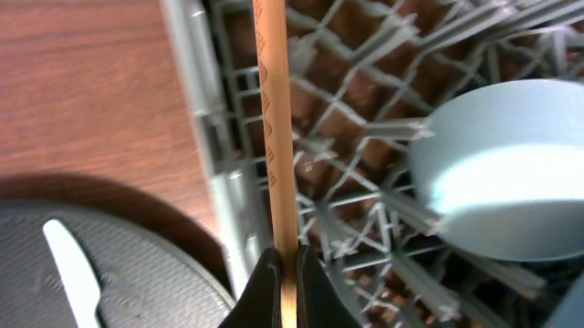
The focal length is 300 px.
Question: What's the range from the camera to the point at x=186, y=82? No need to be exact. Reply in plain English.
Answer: The scene depth at the point at x=186, y=82 is 14 centimetres.

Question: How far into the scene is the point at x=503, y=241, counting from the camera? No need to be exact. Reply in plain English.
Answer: The point at x=503, y=241 lies at roughly 17 centimetres from the camera.

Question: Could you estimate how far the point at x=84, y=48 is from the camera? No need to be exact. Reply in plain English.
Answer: Relative to the camera, the point at x=84, y=48 sits at a depth of 23 centimetres.

